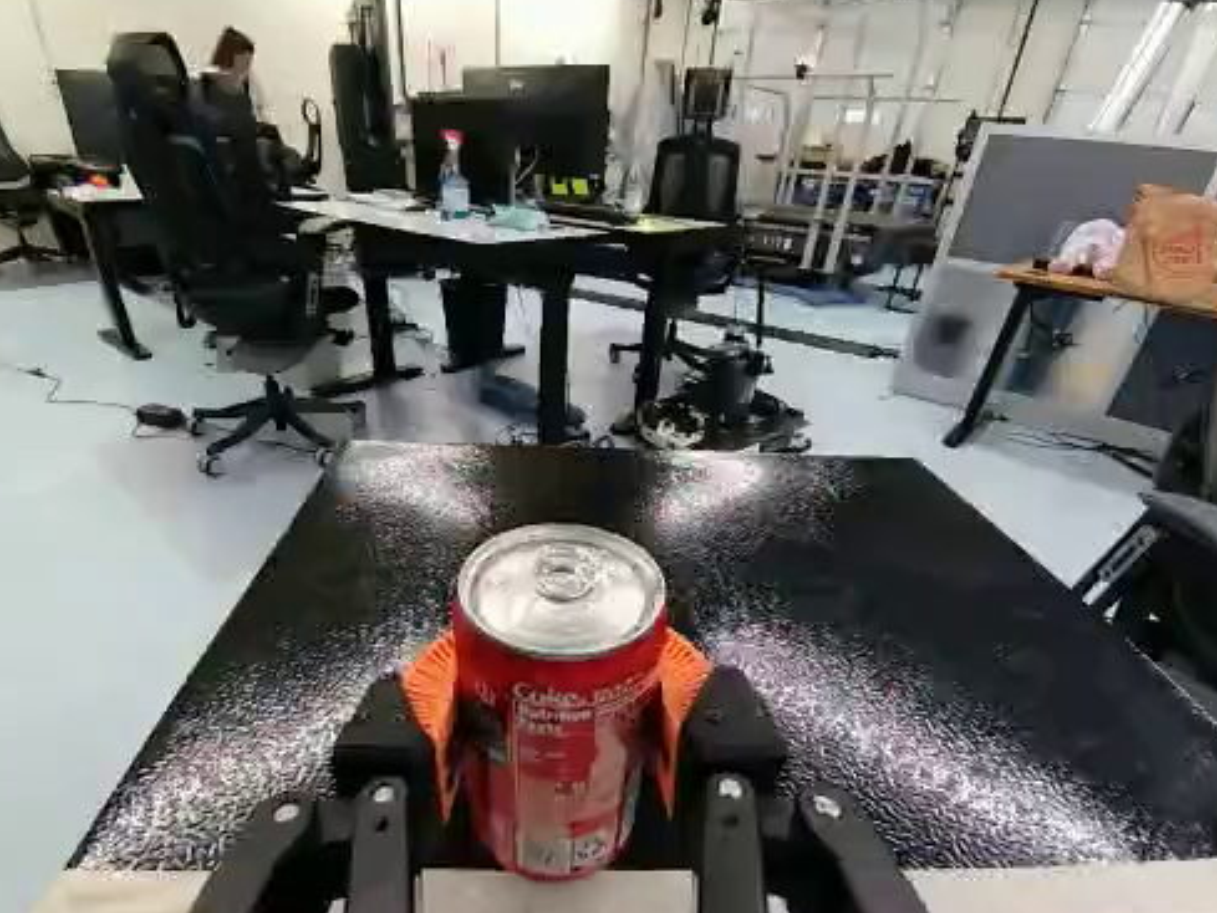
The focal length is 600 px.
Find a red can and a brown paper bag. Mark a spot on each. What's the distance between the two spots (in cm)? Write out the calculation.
Red can: at (561, 610), depth ≈ 15.9 cm
Brown paper bag: at (1185, 242), depth ≈ 187.9 cm
Gap across the image ≈ 229.2 cm
Depth gap = 187.9 - 15.9 = 172.0 cm
Straight-line distance = √(gap across the image² + depth gap²) = √(229.2² + 172.0²) = 286.6 cm
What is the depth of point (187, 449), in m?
2.209
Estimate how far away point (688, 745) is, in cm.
13.6
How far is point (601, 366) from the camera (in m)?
3.286
